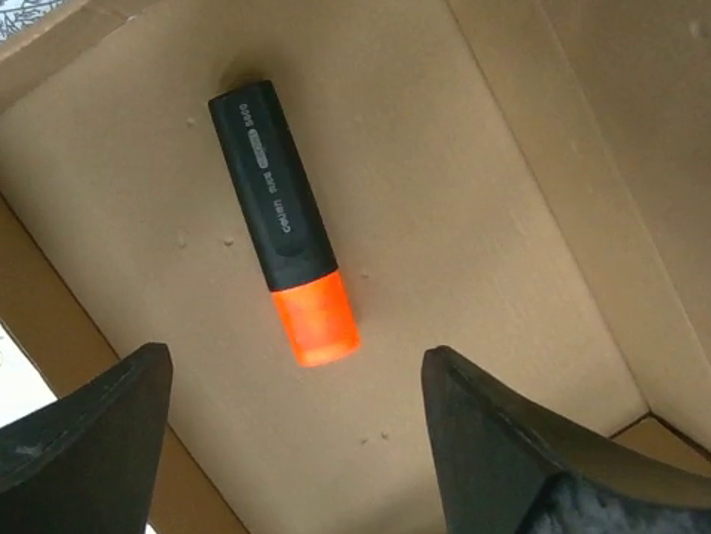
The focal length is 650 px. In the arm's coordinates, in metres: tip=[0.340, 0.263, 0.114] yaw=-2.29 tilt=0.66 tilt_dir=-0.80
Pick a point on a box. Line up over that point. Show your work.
Box: at (601, 100)
Going straight down, the gripper lands at: (284, 277)
Error right in the image: about 0.086 m
Error up in the image: about 0.059 m
Image right, in the arm's axes = (cos(yaw), sin(yaw)) = (cos(-2.29), sin(-2.29)) = (-0.659, -0.752)
Image up, in the arm's axes = (-sin(yaw), cos(yaw)) = (0.752, -0.659)
Move = error right * image right + error up * image up = 0.086 * (-0.659, -0.752) + 0.059 * (0.752, -0.659) = (-0.012, -0.104) m
Target = tip + move = (0.340, 0.263) + (-0.012, -0.104) = (0.328, 0.159) m
Distance to move = sqrt((-0.012)^2 + (-0.104)^2) = 0.105 m
Already lined up (within 0.02 m)? 0.105 >= 0.02, so no
